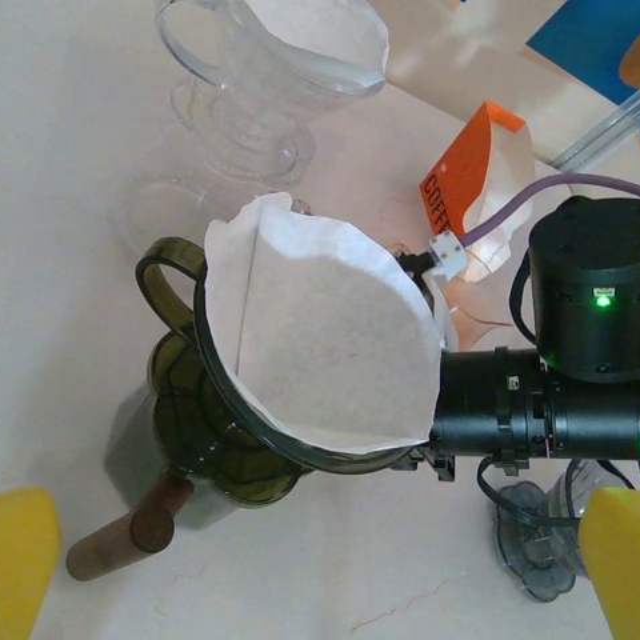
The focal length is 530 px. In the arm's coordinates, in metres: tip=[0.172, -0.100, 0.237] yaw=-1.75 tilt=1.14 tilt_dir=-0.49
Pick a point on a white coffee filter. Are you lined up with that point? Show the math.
White coffee filter: at (324, 334)
Where the gripper would land, going straight down: (68, 616)
Offset right in the image ≈ 0.043 m
Offset up in the image ≈ 0.085 m
Image right, in the arm's axes = (cos(yaw), sin(yaw)) = (cos(-1.75), sin(-1.75)) = (-0.178, -0.984)
Image up, in the arm's axes = (-sin(yaw), cos(yaw)) = (0.984, -0.178)
Move = offset right × image right + offset up × image up = 0.043 × (-0.178, -0.984) + 0.085 × (0.984, -0.178) = (0.076, -0.057) m
Goal = tip + move = (0.172, -0.100) + (0.076, -0.057) = (0.248, -0.157) m
Distance to move = √(0.076² + (-0.057)²) = 0.095 m
Lined up (within 0.02 m)? 0.095 ≥ 0.02, so no
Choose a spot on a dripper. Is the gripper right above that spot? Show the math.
Dripper: at (184, 427)
Where the gripper would land, going straight down: (68, 616)
Offset right in the image ≈ 0.015 m
Offset up in the image ≈ 0.068 m
Image right, in the arm's axes = (cos(yaw), sin(yaw)) = (cos(-1.75), sin(-1.75)) = (-0.178, -0.984)
Image up, in the arm's axes = (-sin(yaw), cos(yaw)) = (0.984, -0.178)
Move = offset right × image right + offset up × image up = 0.015 × (-0.178, -0.984) + 0.068 × (0.984, -0.178) = (0.064, -0.027) m
Goal = tip + move = (0.172, -0.100) + (0.064, -0.027) = (0.236, -0.127) m
Distance to move = √(0.064² + (-0.027)²) = 0.069 m
Lined up (within 0.02 m)? 0.069 ≥ 0.02, so no
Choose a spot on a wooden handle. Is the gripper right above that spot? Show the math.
Wooden handle: at (131, 527)
Where the gripper would land, going straight down: (68, 616)
Offset right in the image ≈ 0.002 m
Offset up in the image ≈ 0.026 m
Image right, in the arm's axes = (cos(yaw), sin(yaw)) = (cos(-1.75), sin(-1.75)) = (-0.178, -0.984)
Image up, in the arm's axes = (-sin(yaw), cos(yaw)) = (0.984, -0.178)
Move = offset right × image right + offset up × image up = 0.002 × (-0.178, -0.984) + 0.026 × (0.984, -0.178) = (0.025, -0.007) m
Goal = tip + move = (0.172, -0.100) + (0.025, -0.007) = (0.197, -0.107) m
Distance to move = √(0.025² + (-0.007)²) = 0.026 m
Lined up (within 0.02 m)? 0.026 ≥ 0.02, so no
